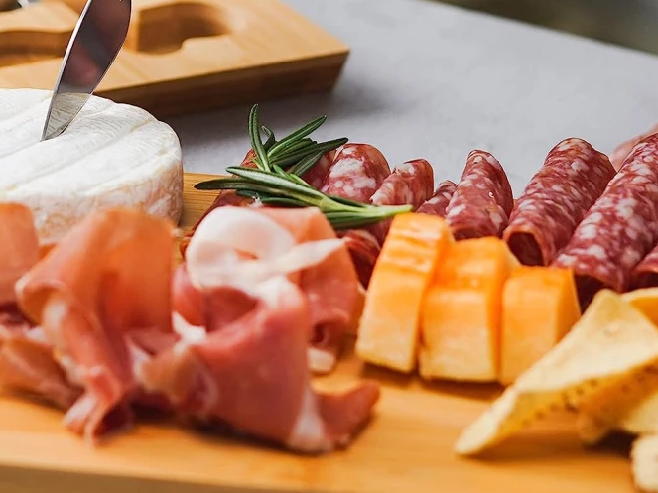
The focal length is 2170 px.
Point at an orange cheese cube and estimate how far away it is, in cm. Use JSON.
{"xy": [400, 291], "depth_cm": 59.0}
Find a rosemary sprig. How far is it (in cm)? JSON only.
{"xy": [291, 180], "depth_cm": 65.6}
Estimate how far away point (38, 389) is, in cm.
56.9
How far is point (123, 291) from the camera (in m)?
0.58
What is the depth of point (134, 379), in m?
0.56
